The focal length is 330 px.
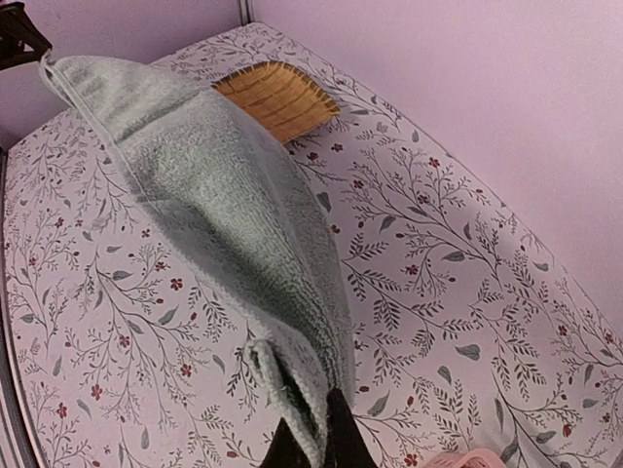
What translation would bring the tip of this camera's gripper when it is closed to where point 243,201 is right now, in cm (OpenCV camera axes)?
(-3.3, -6.6, 5.6)

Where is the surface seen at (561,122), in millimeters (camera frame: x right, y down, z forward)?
(279, -123, 287)

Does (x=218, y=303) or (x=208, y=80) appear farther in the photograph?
(x=208, y=80)

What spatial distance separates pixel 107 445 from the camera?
268mm

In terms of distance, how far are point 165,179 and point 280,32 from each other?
0.680 meters

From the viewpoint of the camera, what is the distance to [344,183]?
0.443 meters

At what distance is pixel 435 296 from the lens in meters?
0.359

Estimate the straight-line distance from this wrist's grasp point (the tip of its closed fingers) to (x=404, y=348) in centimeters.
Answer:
26.5

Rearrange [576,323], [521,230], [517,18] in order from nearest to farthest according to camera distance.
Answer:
1. [517,18]
2. [576,323]
3. [521,230]

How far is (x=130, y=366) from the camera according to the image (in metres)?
0.318

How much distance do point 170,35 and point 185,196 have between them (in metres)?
0.754

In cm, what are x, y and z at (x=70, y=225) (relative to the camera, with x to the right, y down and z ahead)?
(-37.3, -0.9, 41.7)

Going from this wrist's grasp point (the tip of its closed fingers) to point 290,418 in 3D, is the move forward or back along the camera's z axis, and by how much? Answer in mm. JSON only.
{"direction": "back", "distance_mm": 20}

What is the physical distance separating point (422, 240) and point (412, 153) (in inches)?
5.85

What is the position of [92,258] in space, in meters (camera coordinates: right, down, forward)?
(-0.303, 0.037, 0.388)

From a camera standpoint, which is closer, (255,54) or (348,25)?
(348,25)

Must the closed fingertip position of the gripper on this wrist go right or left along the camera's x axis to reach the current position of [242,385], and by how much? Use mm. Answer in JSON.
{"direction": "left", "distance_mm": 74}

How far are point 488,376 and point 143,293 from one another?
0.412 meters

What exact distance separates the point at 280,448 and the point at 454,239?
1.262 ft

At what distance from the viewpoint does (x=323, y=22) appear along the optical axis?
1.801 ft

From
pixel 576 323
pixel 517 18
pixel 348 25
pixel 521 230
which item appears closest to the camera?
pixel 517 18

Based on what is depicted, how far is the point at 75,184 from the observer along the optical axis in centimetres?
45.9

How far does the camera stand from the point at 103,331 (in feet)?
1.106

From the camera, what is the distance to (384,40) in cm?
45.4

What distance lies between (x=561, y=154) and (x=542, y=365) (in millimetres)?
249

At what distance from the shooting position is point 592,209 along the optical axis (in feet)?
0.977

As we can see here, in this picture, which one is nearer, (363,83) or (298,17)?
(363,83)
